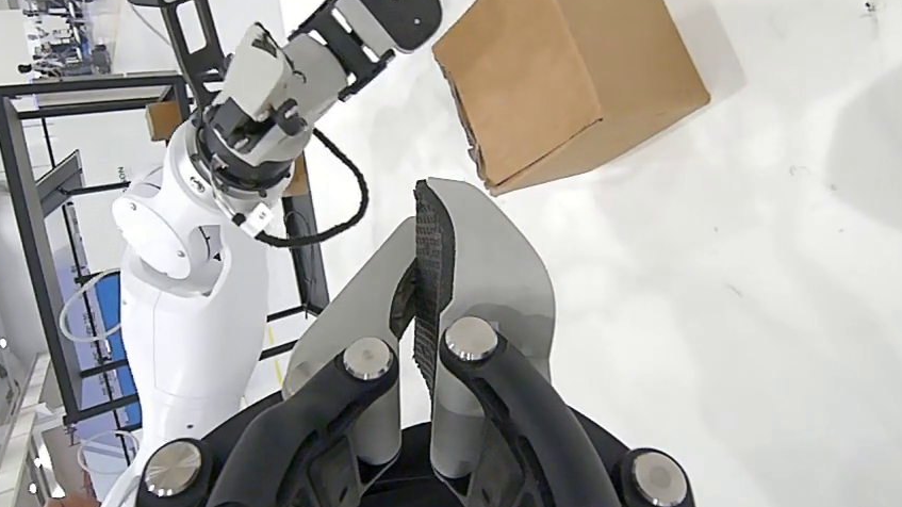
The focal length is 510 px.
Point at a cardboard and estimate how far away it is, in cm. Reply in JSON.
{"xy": [572, 62], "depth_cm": 19.6}
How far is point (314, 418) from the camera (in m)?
0.074
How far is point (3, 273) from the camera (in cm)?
492.0
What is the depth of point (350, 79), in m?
0.301
